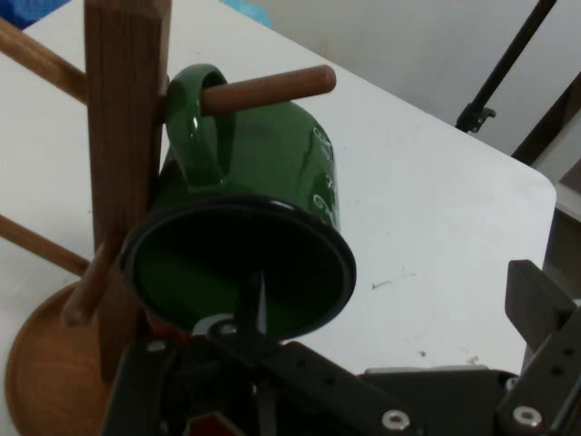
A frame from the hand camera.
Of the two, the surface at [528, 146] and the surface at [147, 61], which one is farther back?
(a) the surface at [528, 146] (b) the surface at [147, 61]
a
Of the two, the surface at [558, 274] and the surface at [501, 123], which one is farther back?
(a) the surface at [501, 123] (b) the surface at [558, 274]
b
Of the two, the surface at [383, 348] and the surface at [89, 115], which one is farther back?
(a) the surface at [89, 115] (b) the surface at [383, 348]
b
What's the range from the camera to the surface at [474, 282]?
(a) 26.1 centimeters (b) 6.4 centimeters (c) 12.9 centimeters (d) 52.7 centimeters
d
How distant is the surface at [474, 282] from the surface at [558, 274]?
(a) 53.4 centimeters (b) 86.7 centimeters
b
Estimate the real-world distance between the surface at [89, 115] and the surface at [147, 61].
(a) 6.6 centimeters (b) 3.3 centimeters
b
